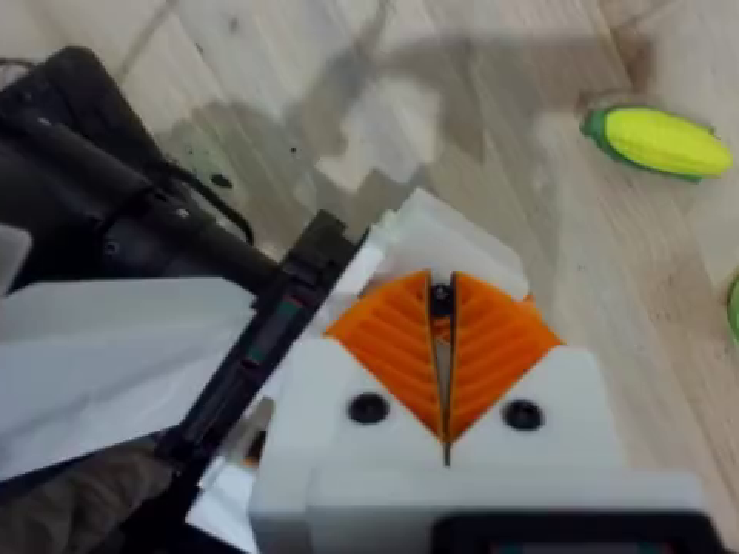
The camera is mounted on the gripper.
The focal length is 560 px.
### What would you say the width of the toy corn cob seen at [659, 139] is (centimetres)? Roughly is fine.
The toy corn cob seen at [659, 139] measures 4 centimeters across.

### How far is the toy corn cob seen at [659, 139] from me, looking through this camera (centimetres)? Roughly is fine.
In camera coordinates, the toy corn cob seen at [659, 139] has a depth of 33 centimeters.

